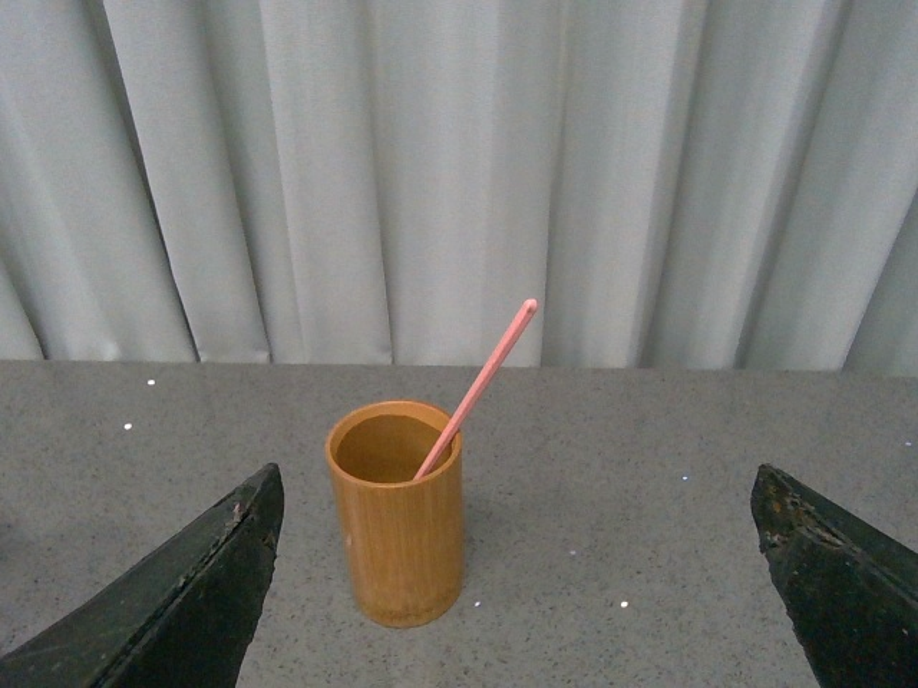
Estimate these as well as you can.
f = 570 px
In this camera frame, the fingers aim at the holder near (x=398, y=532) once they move down.
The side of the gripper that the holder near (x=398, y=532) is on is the left.
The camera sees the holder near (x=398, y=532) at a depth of 32.6 cm.
